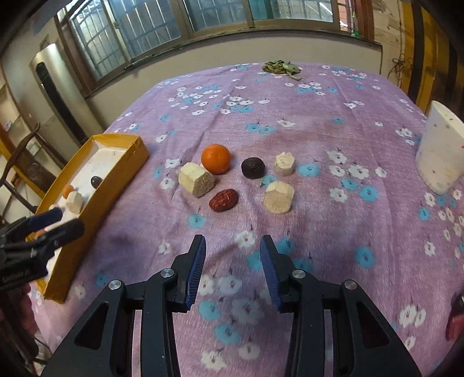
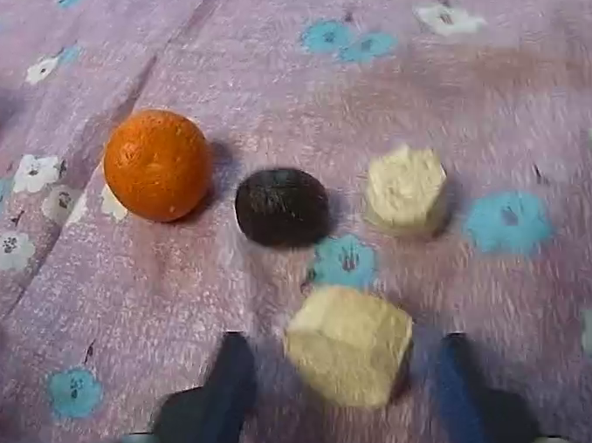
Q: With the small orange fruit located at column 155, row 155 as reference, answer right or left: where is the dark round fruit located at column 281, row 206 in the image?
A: right
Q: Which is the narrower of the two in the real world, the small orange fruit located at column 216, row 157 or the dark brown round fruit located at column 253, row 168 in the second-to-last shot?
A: the dark brown round fruit
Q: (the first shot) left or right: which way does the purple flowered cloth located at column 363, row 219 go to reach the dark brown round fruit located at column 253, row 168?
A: left
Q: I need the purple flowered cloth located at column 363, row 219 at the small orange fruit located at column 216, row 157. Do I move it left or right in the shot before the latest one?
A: left
